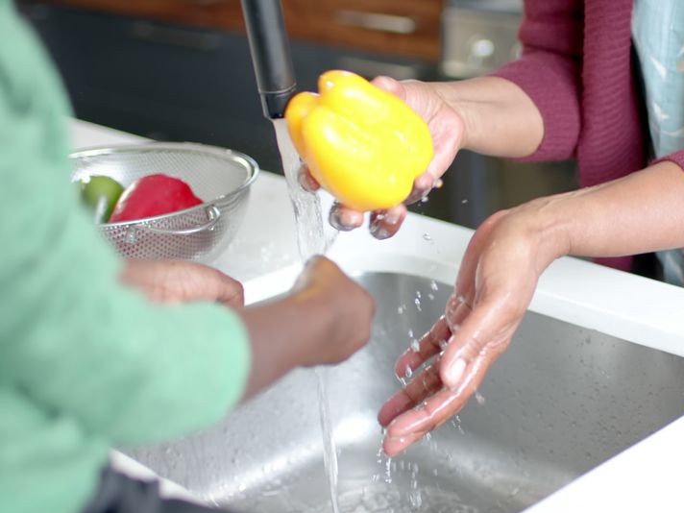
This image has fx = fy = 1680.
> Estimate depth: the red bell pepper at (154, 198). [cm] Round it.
Close to 199 cm.
